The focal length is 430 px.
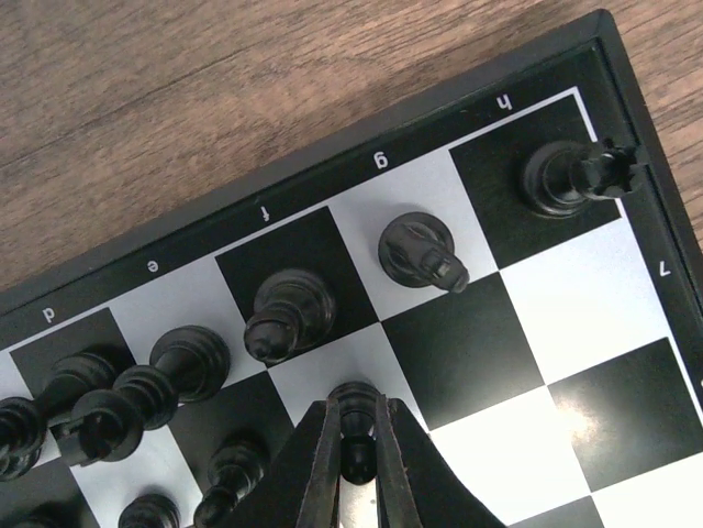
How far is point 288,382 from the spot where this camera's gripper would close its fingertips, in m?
0.024

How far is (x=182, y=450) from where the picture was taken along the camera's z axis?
0.376 feet

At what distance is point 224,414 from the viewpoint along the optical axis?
11.3cm

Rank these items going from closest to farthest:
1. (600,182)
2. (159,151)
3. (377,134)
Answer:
(600,182)
(377,134)
(159,151)

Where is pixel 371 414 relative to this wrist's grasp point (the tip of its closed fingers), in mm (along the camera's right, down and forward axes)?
(3, 0, 7)

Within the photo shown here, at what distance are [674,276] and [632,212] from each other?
19 millimetres

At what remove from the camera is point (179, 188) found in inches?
4.90

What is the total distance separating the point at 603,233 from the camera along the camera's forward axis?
10.3 centimetres

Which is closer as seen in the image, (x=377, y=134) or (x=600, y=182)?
(x=600, y=182)

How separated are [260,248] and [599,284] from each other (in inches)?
3.28

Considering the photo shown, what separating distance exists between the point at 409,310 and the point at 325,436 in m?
0.042

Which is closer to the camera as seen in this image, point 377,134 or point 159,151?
point 377,134

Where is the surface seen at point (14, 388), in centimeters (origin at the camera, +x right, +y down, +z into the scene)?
(-9.3, 3.3, 11.6)

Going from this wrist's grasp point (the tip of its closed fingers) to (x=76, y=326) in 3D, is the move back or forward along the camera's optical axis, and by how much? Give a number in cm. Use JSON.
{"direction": "forward", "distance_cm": 1.7}

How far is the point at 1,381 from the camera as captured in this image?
0.379 feet

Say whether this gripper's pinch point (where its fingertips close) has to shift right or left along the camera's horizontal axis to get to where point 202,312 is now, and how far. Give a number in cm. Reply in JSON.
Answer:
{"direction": "left", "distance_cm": 4.0}

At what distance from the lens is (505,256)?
104 millimetres

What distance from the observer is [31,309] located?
0.113 metres

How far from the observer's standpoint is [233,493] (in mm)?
100

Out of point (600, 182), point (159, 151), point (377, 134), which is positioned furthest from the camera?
point (159, 151)

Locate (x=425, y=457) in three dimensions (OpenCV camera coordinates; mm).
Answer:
(11, 29, 65)

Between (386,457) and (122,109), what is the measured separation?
0.118 meters

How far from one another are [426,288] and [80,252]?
10.3 centimetres

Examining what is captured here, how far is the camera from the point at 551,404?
0.108 metres

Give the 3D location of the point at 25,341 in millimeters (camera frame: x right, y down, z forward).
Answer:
(-88, 20, 114)

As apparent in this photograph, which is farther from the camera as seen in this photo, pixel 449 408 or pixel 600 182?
pixel 449 408
